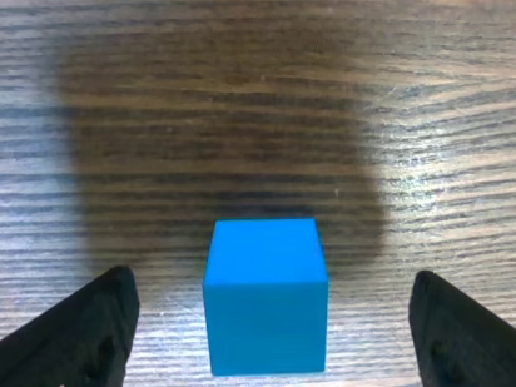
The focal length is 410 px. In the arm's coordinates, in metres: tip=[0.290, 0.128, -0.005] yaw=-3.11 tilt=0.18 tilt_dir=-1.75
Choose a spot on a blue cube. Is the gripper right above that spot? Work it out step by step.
Blue cube: at (266, 294)
Going straight down, the gripper lands at: (272, 291)
Offset right in the picture ≈ -0.002 m
Offset up in the picture ≈ 0.009 m
Picture right, in the arm's axes = (cos(yaw), sin(yaw)) = (cos(-3.11), sin(-3.11)) = (-1.000, -0.032)
Picture up, in the arm's axes = (-sin(yaw), cos(yaw)) = (0.032, -1.000)
Move = offset right × picture right + offset up × picture up = -0.002 × (-1.000, -0.032) + 0.009 × (0.032, -1.000) = (0.002, -0.009) m
Target = tip + move = (0.290, 0.128) + (0.002, -0.009) = (0.292, 0.119) m
Length of the move = √(0.002² + (-0.009)²) = 0.009 m
Lined up (within 0.02 m)? 0.009 < 0.02, so yes
